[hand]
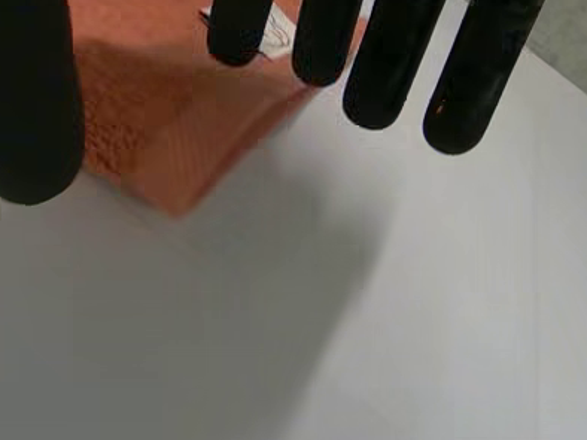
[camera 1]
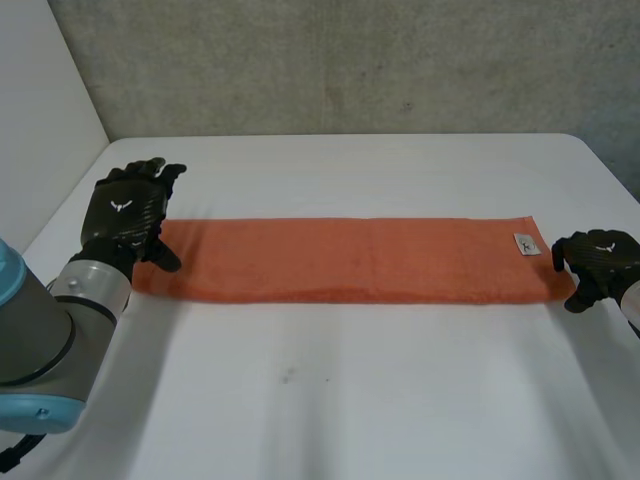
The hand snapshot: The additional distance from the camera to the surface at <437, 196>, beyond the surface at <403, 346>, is 73 mm.
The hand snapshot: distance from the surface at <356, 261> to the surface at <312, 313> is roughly 36 mm
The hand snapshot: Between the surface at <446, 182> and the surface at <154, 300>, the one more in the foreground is the surface at <154, 300>.
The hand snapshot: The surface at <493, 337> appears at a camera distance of 235 mm.
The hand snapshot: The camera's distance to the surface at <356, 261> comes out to 219 mm.
